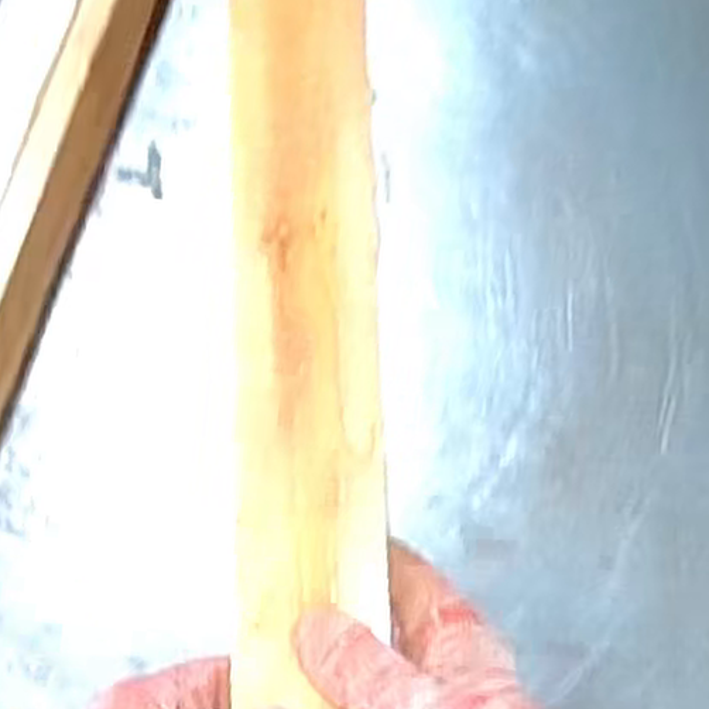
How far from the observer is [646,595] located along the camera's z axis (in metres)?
0.490

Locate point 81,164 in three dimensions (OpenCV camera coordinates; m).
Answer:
(-0.124, -0.084, 0.489)

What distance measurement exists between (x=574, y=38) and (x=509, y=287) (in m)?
0.120

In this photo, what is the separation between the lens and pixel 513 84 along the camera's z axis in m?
0.534

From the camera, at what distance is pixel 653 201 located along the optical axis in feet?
1.730

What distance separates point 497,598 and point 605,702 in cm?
6.6

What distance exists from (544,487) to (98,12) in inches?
11.07

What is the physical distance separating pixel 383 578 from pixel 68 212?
0.746 ft

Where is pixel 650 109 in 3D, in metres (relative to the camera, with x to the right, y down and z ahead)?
(0.132, -0.108, 0.536)

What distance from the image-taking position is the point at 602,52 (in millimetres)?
538

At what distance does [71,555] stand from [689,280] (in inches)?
12.19

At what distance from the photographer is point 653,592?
0.490 metres

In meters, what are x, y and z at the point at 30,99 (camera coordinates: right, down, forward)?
(-0.136, -0.105, 0.455)

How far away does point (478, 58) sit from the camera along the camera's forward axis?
0.532 metres

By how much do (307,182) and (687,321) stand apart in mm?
189

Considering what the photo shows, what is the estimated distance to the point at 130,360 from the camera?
504 mm

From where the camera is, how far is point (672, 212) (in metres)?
0.527

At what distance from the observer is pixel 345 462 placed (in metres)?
0.408
